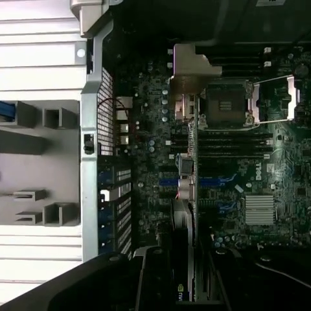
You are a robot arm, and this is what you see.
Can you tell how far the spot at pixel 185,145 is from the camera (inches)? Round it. 15 inches.
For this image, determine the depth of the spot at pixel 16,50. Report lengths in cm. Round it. 45 centimeters.
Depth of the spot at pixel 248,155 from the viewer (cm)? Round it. 38 centimeters.
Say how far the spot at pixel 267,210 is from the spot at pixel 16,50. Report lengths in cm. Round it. 49 centimeters.
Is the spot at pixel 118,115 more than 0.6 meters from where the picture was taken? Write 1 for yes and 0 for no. 0
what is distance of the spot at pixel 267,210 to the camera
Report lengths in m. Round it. 0.37 meters.
